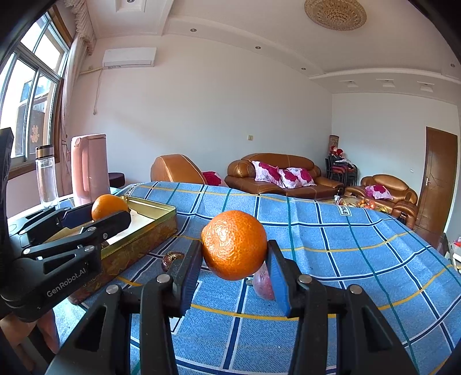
**Flicking between left and right images of a stereo camera here, which would appear to jump less: the pink jug or the orange fruit at (234, 238)?**
the pink jug

**Which is nearer the left edge of the frame, the pink jug or the orange fruit at (234, 238)?**
the pink jug

**Would the centre of the photo get closer to the pink jug if the pink jug were nudged slightly rightward?**
yes

**Viewing this photo on a small screen that starts at the top and scrolls down, which of the orange fruit at (234, 238) or the pink jug comes into view first?**
the pink jug

